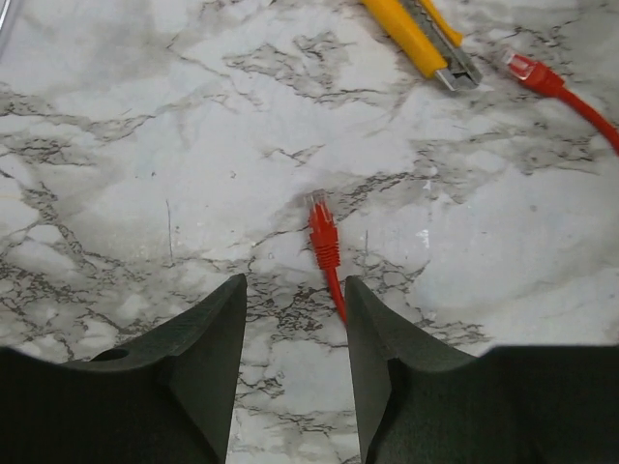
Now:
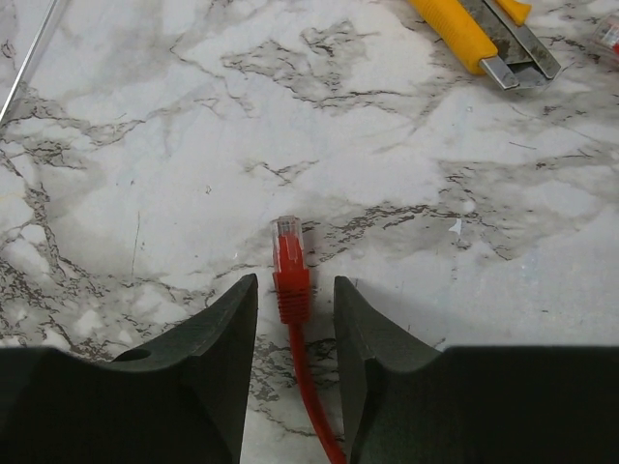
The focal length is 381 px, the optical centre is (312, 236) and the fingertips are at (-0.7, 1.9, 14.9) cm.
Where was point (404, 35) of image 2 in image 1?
[375, 46]
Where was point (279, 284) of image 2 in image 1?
[316, 241]
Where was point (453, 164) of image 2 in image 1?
[420, 142]
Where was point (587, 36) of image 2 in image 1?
[490, 54]
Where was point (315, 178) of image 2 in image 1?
[324, 158]
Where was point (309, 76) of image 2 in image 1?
[306, 77]
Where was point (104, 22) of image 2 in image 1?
[82, 15]
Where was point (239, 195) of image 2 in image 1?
[262, 177]
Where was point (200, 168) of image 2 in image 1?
[222, 157]
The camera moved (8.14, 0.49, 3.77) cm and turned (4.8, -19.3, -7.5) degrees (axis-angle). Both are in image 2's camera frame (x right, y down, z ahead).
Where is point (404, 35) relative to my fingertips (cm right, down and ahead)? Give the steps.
Same point in image 1: (375, 46)
Lens distortion: small
Corrected for the turn = (375, 46) rotated by (-4.8, 19.3, 7.5) degrees = (541, 82)
Disparity in x = 541 − 404 = 137 px
Pixels from centre = 541 − 312 = 229 px
Depth = (focal length × move right − pixels from centre × move ahead) ÷ disparity = (381 × 8.14 − 229 × 3.77) ÷ 137 = (3101.34 − 863.33) ÷ 137 = 2238.01 ÷ 137 = 16.3 cm
Right of the camera ≈ 4.0 cm
Down from the camera ≈ -8.7 cm
From the fingertips = (right, down, depth) − fingertips = (4.0, -8.7, 16.3) − (-0.7, 1.9, 14.9) = (4.7, -10.6, 1.4) cm
Is that point where the fingertips would close? no
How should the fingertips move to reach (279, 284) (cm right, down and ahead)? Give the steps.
Same point in image 1: (316, 241)
Lens distortion: small
Corrected for the turn = (316, 241) rotated by (-4.8, 19.3, 7.5) degrees = (447, 284)
Disparity in x = 447 − 279 = 168 px
Pixels from centre = 447 − 312 = 135 px
Depth = (focal length × move right − pixels from centre × move ahead) ÷ disparity = (381 × 8.14 − 135 × 3.77) ÷ 168 = (3101.34 − 508.95) ÷ 168 = 2592.39 ÷ 168 = 15.4 cm
Right of the camera = (x − centre x) × depth ÷ focal length = (279 − 312) × 15.4 ÷ 381 = -1.3 cm
Down from the camera = (y − centre y) × depth ÷ focal length = (284 − 236) × 15.4 ÷ 381 = 1.9 cm
From the fingertips = (right, down, depth) − fingertips = (-1.3, 1.9, 15.4) − (-0.7, 1.9, 14.9) = (-0.6, 0.0, 0.5) cm
Is that point where the fingertips would close? yes
